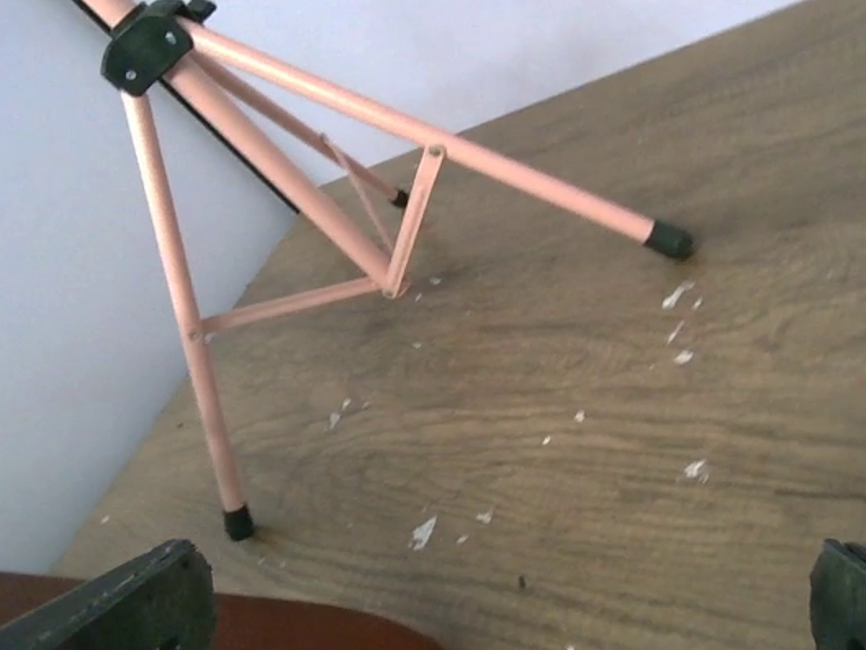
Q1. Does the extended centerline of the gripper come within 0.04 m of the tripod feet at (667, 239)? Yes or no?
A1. no

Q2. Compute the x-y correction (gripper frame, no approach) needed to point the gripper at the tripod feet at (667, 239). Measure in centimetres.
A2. right: 9, down: 3

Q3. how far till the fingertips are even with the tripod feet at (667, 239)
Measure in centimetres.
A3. 29

